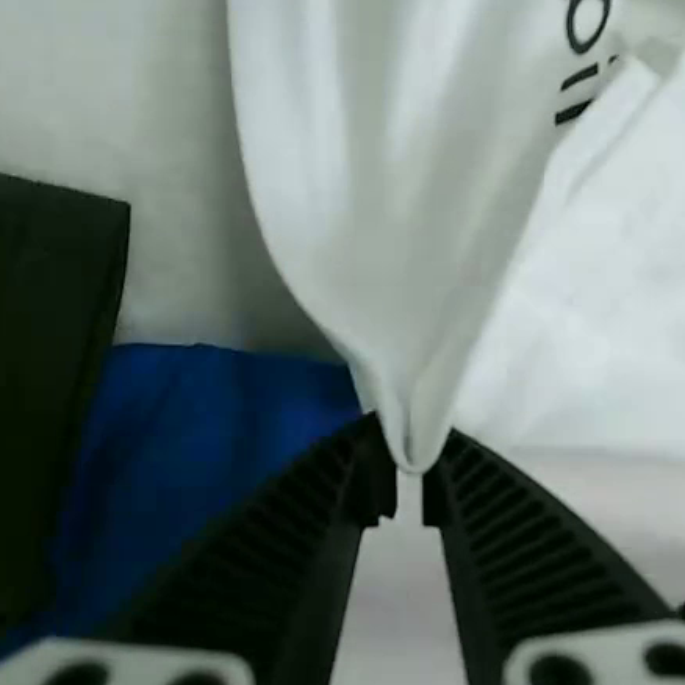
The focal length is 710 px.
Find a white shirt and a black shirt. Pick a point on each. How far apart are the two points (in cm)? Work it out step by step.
White shirt: at (448, 227), depth ≈ 13.6 cm
Black shirt: at (17, 398), depth ≈ 13.2 cm
Offset across the image ≈ 8.6 cm
Depth offset = 13.6 - 13.2 = 0.4 cm
Distance = √(offset across the image² + depth offset²) = √(8.6² + 0.4²) = 8.6 cm
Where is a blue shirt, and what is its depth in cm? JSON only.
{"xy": [182, 460], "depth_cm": 14.7}
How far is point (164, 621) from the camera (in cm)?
8.4
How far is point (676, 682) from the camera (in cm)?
7.2
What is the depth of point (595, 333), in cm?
15.2
